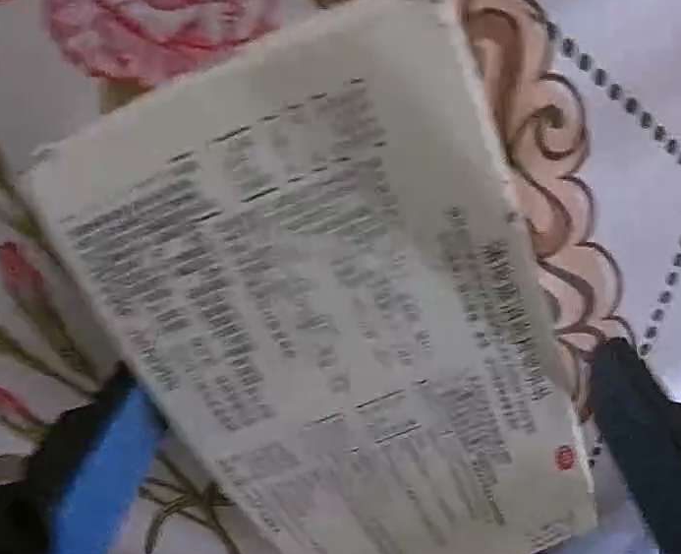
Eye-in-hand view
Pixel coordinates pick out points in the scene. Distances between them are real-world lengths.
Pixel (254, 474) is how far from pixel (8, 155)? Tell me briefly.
Around 7.9 cm, point to point.

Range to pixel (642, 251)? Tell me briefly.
Maybe 13.0 cm.

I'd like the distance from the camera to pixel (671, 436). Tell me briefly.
Looks like 8.2 cm.

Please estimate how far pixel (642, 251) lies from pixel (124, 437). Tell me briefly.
It's about 11.8 cm.

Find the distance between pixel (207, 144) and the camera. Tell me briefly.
About 8.5 cm from the camera.

